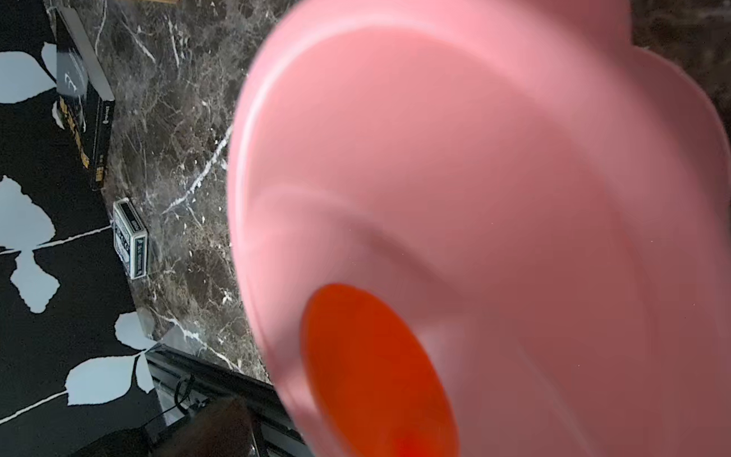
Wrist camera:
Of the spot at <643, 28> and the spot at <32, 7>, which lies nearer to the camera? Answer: Closer: the spot at <643, 28>
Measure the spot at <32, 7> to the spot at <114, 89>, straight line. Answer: Looks like 319 mm.
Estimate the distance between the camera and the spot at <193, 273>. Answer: It's about 481 mm away.
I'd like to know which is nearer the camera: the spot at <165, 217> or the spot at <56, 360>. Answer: It looks like the spot at <165, 217> is nearer.
